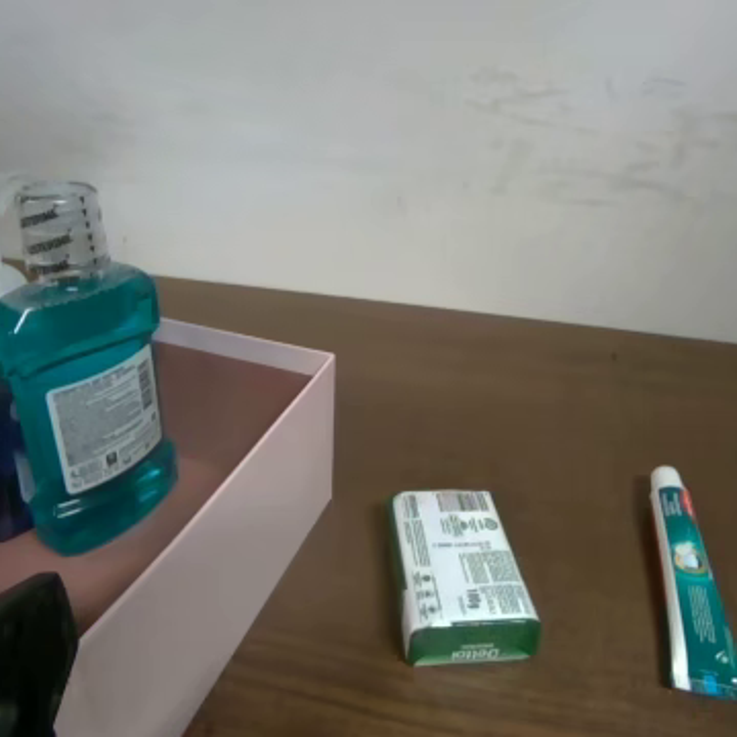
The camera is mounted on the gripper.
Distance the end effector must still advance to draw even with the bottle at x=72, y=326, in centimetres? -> 18.8 centimetres.
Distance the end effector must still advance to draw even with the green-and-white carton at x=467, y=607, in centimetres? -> 14.2 centimetres.
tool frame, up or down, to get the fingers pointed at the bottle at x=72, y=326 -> Down.
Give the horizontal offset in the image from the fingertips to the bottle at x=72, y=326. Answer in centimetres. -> Left by 13.6 centimetres.
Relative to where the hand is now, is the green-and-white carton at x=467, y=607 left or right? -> Right.
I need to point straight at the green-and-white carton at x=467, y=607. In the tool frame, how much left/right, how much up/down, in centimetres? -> Right by 3.1 centimetres / down by 13.8 centimetres.
